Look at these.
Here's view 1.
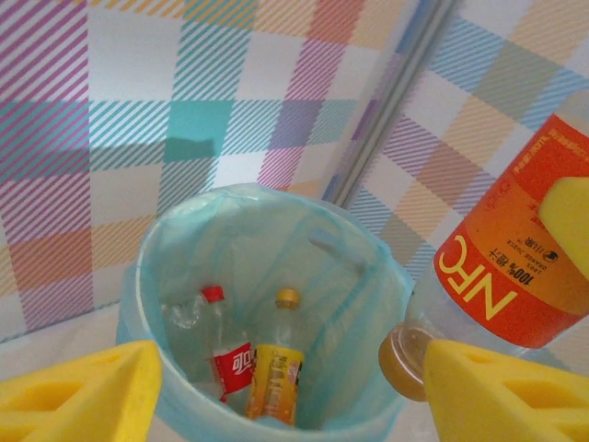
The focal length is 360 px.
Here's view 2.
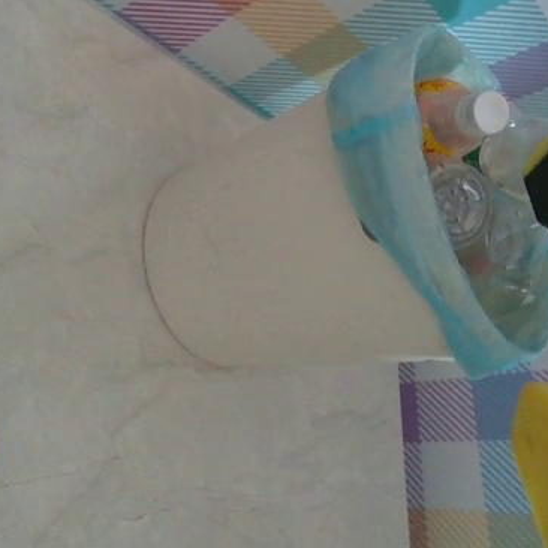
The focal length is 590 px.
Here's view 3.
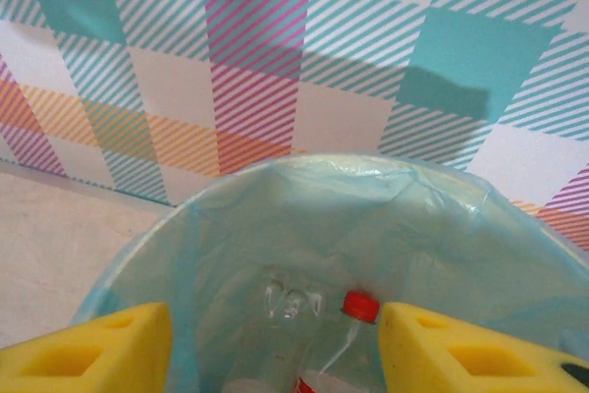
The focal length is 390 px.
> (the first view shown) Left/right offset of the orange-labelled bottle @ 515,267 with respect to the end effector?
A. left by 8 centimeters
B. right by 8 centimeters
B.
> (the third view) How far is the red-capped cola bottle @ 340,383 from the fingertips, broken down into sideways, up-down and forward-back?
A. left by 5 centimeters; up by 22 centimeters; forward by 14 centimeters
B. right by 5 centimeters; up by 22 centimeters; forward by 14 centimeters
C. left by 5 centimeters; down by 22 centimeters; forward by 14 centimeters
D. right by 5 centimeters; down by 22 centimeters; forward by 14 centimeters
D.
